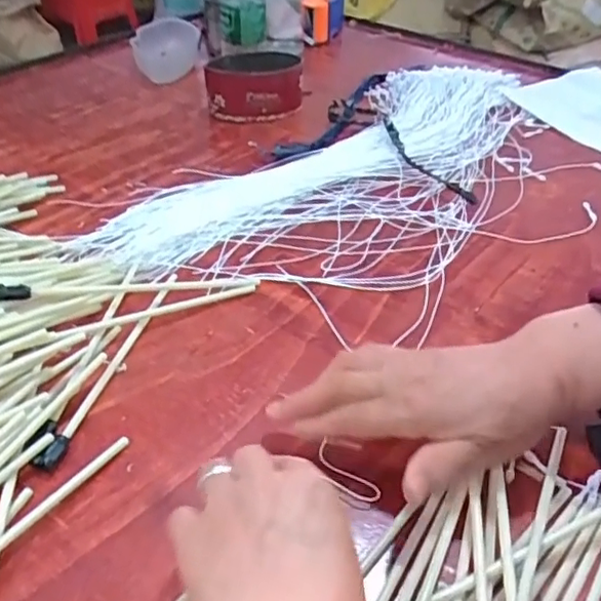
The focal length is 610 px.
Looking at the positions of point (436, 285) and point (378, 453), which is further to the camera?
point (436, 285)

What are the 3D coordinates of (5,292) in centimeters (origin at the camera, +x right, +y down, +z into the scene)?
(-21.3, -0.6, 43.7)

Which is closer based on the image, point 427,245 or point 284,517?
point 284,517

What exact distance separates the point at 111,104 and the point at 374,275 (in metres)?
0.49

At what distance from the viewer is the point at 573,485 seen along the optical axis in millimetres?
369

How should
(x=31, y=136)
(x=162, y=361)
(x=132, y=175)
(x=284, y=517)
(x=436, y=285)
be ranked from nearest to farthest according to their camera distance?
(x=284, y=517) → (x=162, y=361) → (x=436, y=285) → (x=132, y=175) → (x=31, y=136)

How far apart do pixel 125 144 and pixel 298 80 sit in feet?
0.76

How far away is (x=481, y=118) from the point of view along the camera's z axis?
75.2 cm

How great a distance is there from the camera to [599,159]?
0.69 metres

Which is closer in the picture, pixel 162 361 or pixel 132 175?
pixel 162 361

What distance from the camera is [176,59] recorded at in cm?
94.1

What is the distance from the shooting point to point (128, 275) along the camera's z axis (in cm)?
51.1

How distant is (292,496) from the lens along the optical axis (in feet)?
0.87

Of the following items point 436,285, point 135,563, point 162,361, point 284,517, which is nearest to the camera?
point 284,517

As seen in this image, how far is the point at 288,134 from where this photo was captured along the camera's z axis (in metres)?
0.73

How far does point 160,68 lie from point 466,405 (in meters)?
0.82

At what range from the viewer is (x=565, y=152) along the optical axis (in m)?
0.72

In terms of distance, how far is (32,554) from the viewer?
33.7cm

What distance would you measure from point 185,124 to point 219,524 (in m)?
0.61

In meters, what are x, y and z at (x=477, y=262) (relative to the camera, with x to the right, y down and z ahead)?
(0.158, -0.034, 0.542)

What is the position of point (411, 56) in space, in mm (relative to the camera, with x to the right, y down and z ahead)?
(193, -422, 1051)

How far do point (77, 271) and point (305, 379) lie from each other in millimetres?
209

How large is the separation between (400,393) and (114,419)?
0.20 m
